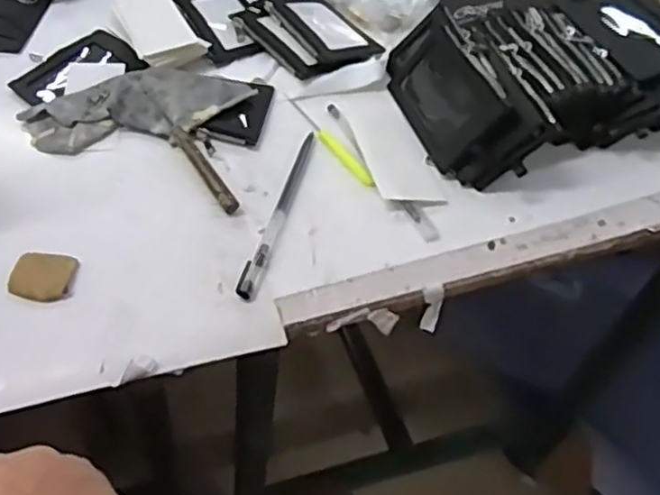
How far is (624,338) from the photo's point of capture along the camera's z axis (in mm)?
953

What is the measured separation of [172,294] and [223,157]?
0.128 meters

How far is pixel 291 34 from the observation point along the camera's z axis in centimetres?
60.0

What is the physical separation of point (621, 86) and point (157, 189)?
35.7 centimetres

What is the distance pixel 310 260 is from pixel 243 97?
6.13 inches

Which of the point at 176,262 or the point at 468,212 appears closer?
the point at 176,262

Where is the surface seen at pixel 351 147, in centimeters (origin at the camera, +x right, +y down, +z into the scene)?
(1.5, -8.1, 54.4)

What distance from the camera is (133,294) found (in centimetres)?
44.9

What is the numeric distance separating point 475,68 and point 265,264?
0.714 feet

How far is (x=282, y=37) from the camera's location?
1.967 feet

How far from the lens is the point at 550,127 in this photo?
1.670 feet

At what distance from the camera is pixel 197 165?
0.502 m

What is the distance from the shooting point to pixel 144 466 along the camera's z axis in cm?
90.4

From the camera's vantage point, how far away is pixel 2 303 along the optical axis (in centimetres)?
43.7

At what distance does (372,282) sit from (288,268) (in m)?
0.056

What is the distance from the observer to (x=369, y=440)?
120.2 cm

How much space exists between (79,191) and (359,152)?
0.222 meters

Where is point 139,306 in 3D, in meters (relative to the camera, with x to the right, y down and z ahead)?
(-0.128, 0.039, 0.445)

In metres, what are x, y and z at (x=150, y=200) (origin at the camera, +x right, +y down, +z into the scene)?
(-0.135, -0.034, 0.488)
